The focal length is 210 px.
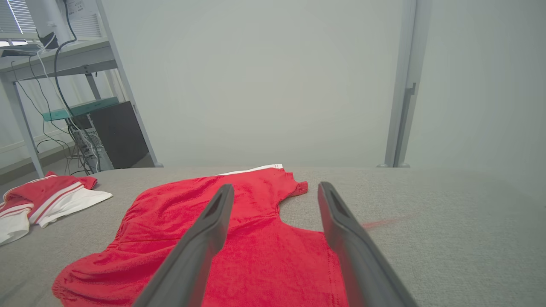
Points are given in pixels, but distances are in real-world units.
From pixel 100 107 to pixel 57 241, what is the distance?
54.38 inches

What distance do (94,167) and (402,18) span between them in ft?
5.989

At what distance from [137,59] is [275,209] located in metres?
0.807

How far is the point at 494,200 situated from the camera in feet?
1.015

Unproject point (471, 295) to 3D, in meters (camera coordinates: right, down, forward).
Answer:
(0.186, 0.116, 0.188)

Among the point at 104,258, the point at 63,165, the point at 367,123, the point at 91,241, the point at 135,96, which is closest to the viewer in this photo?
the point at 104,258

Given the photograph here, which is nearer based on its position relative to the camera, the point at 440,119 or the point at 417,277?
the point at 417,277

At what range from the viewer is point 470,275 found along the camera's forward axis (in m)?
0.205

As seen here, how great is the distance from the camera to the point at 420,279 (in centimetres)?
20.8

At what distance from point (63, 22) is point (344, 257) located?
1.405 m

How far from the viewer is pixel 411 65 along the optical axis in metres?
0.574

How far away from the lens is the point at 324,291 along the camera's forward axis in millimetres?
203

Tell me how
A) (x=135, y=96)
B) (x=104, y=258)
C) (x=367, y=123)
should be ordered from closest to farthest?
(x=104, y=258) < (x=367, y=123) < (x=135, y=96)

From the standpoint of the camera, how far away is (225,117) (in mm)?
776

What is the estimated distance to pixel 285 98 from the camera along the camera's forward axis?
0.696 meters

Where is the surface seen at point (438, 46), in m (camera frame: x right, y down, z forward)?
(0.437, -0.331, 0.537)

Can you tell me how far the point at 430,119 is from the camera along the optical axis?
0.622 metres

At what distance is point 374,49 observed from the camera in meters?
0.578

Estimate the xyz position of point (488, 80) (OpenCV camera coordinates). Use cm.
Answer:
(58.2, -24.7, 54.1)

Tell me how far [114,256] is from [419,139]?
0.793 m

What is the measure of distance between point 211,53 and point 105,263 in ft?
2.183

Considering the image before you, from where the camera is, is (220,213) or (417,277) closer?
(220,213)

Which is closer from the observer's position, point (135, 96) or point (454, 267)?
point (454, 267)
